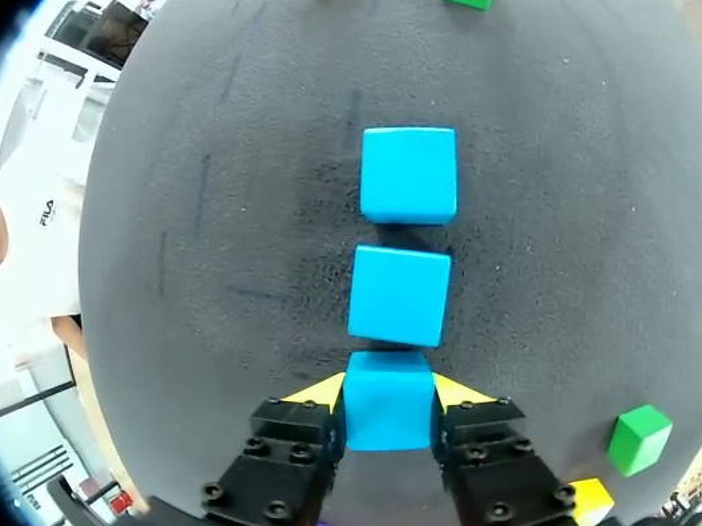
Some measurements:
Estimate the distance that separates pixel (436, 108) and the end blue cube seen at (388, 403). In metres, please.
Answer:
I'd say 0.124 m.
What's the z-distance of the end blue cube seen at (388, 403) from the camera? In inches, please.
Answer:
Its depth is about 3.4 in.
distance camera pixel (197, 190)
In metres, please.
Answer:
Pixel (197, 190) sits about 0.141 m away.
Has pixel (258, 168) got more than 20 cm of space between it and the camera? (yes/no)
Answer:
No.
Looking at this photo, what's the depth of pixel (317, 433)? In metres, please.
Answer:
Pixel (317, 433) sits about 0.065 m away.
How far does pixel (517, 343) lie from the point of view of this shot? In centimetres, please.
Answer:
Roughly 10.4 cm.
